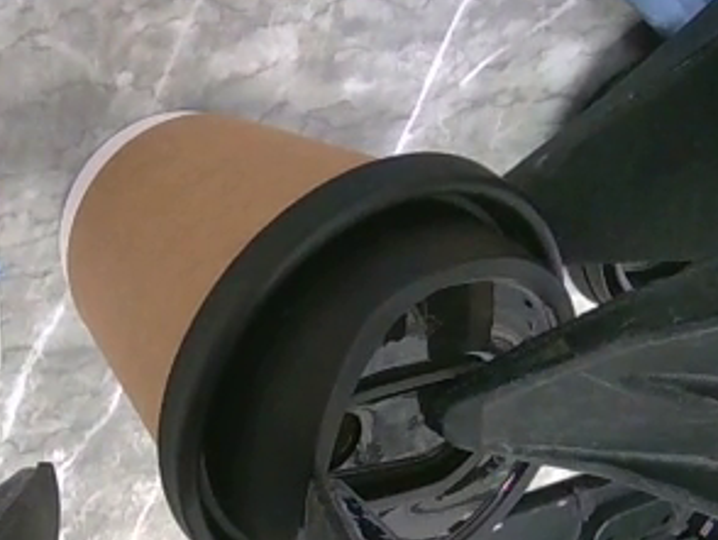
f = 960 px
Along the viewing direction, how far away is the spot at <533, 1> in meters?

roughly 0.291 m

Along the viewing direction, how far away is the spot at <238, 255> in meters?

roughly 0.153 m

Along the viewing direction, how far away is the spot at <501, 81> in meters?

roughly 0.297 m

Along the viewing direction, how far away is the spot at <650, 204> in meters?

roughly 0.200 m

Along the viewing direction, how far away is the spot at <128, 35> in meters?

roughly 0.220 m

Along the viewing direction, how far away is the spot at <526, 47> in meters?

roughly 0.297 m

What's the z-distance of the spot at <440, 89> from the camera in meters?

roughly 0.284 m

